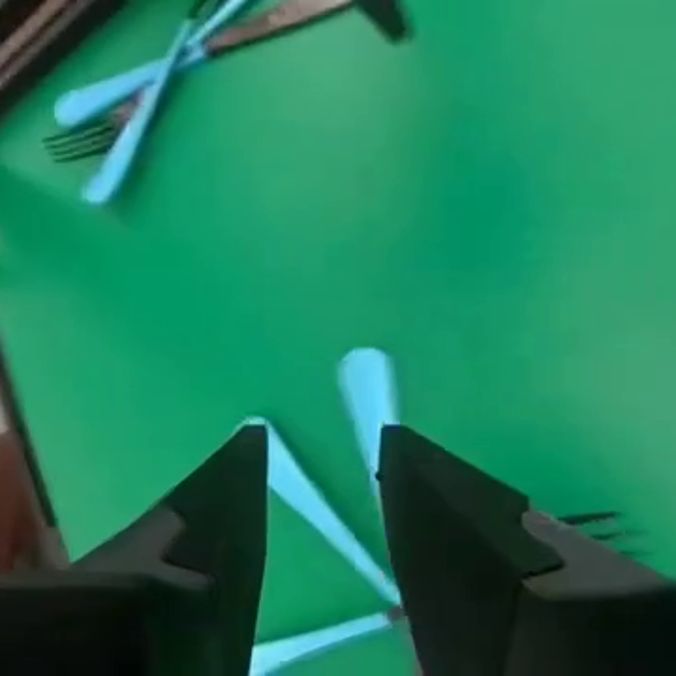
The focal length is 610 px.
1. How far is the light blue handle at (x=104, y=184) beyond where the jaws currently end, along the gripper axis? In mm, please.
235 millimeters from the fingertips.
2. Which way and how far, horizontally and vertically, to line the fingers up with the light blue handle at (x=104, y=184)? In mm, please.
Translate 99 millimeters to the left and 20 millimeters up.
